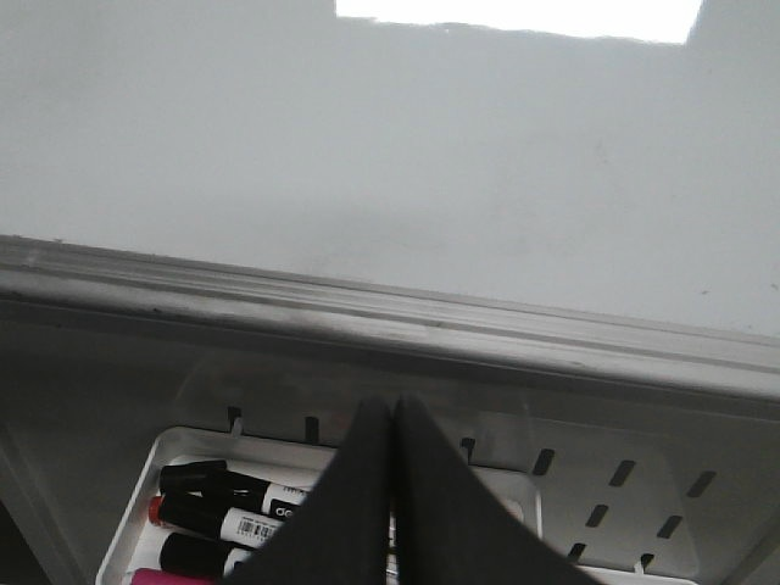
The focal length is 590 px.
- How far is the marker at pixel 212,518 from the tool's pointing line, up or down, in the wrist camera image?
- From the hand camera's perspective, the marker at pixel 212,518 is offset from the gripper centerline by 5.2 inches down.
- left/right distance from the fingertips to the marker at pixel 212,518
- The arm's lateral step to align the jaws with the marker at pixel 212,518 is 3.3 inches to the left.
- Question for the scene: gripper goes 2 inches ahead in its facing direction — is the marker at pixel 212,518 still beyond it? True or false?
- True
